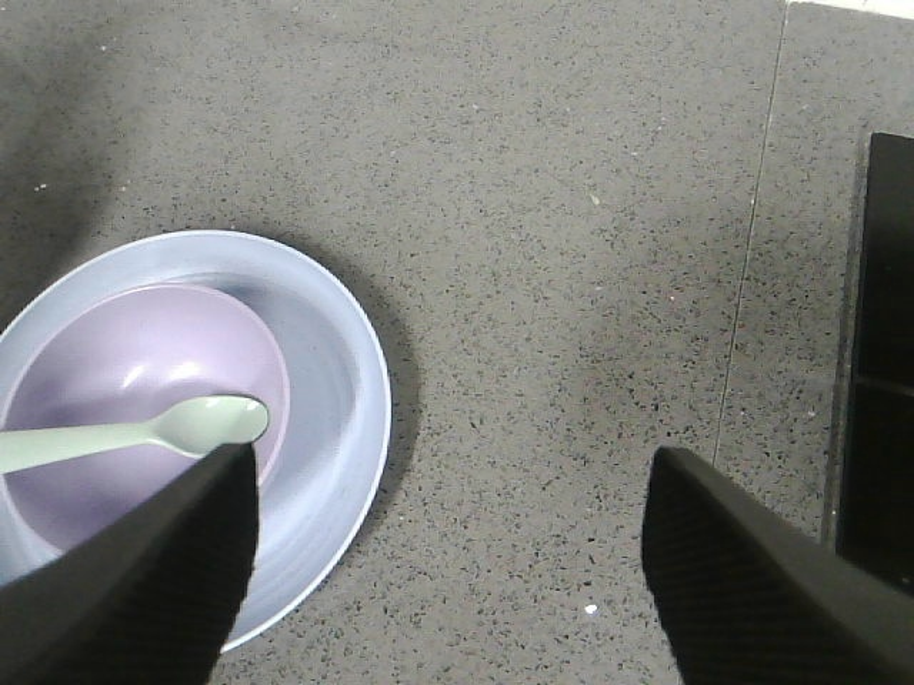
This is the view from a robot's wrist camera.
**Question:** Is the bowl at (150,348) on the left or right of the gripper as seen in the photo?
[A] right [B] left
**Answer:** [B] left

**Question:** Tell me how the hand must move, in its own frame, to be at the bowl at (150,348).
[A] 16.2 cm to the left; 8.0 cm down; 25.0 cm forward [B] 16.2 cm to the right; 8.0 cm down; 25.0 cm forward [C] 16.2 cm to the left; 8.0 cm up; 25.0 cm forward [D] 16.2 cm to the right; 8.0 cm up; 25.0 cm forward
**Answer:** [A] 16.2 cm to the left; 8.0 cm down; 25.0 cm forward

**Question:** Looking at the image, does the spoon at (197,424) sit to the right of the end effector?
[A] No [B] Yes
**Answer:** [A] No

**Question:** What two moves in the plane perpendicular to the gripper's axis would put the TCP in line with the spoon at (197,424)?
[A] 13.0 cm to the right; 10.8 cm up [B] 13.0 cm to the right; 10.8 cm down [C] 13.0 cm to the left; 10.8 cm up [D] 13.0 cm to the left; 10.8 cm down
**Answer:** [D] 13.0 cm to the left; 10.8 cm down

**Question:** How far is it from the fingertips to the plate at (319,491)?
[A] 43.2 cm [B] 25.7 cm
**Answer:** [B] 25.7 cm

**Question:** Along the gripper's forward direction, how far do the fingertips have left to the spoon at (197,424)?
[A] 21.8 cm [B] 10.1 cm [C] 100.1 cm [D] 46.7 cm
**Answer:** [A] 21.8 cm

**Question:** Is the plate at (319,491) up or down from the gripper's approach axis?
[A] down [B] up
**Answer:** [A] down

